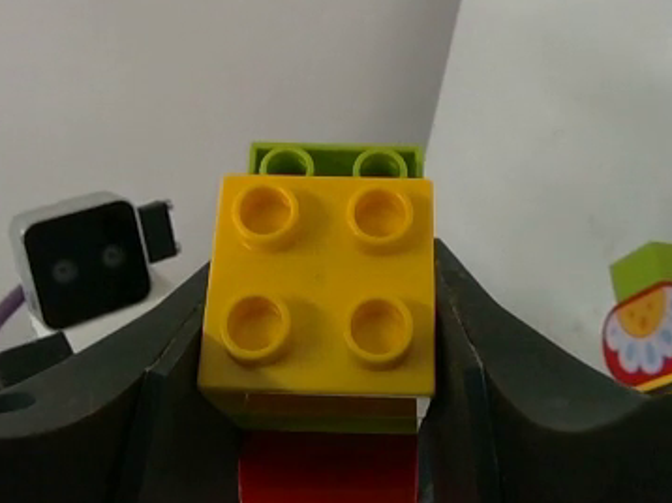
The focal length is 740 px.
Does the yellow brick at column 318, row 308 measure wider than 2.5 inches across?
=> no
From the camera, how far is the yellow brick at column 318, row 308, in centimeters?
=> 10.5
